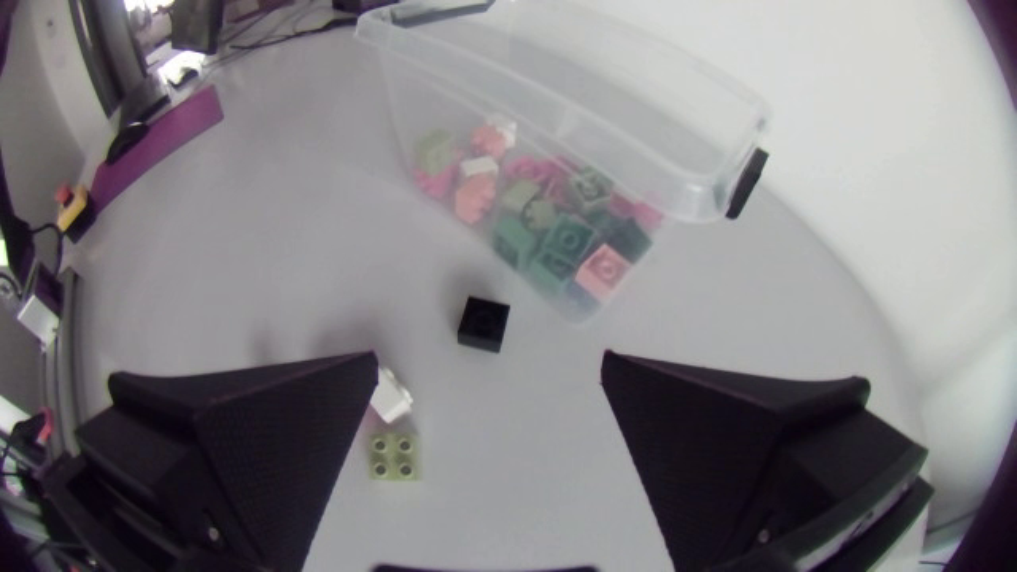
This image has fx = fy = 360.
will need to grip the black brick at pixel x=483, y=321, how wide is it 32 millimetres
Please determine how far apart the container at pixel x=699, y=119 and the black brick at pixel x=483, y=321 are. 236 millimetres
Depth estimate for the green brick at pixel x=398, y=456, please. 197 millimetres
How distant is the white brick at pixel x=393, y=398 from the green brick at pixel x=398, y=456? 38 millimetres
